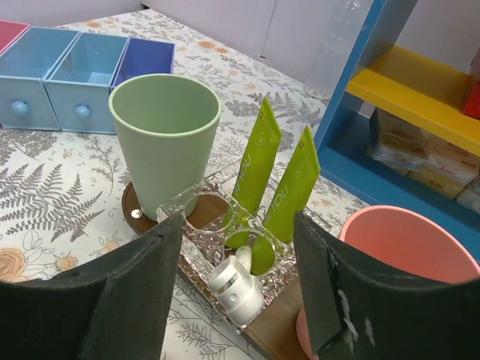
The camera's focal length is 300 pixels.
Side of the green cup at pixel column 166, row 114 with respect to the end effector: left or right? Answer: left
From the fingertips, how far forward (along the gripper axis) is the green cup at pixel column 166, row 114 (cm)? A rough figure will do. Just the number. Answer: 15
